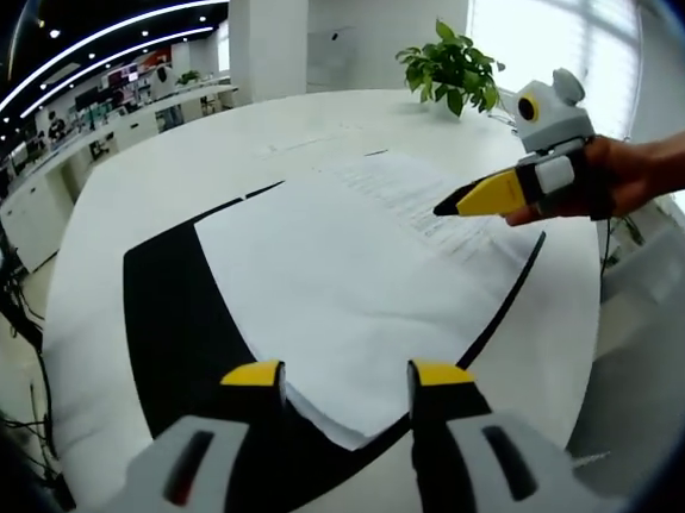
Query: Where along the depth axis is the spot at (248,267), counting from the camera? Give it in centimetres.
Result: 22.9 centimeters
Query: In this picture, how far from the camera is the spot at (136,196)? Give it in centimetres.
Result: 33.6 centimeters
Query: Is the spot at (535,226) nearer the camera than the spot at (306,169) is? Write 1 for yes and 0 for no.
Result: 1
Query: Is the distance from the camera to the spot at (218,127) smaller than the distance from the camera to the spot at (393,54)? Write 1 for yes and 0 for no.
Result: 1
Query: The spot at (172,201) and the spot at (535,226): distance? Give it in centimetres.
Result: 54.6 centimeters
Query: Give me the range from the camera to the spot at (172,201). Give it in centimetres.
Result: 31.9 centimeters
Query: what's the real distance the spot at (306,169) to the spot at (248,267)
Give it in centimetres.
Result: 21.3 centimeters
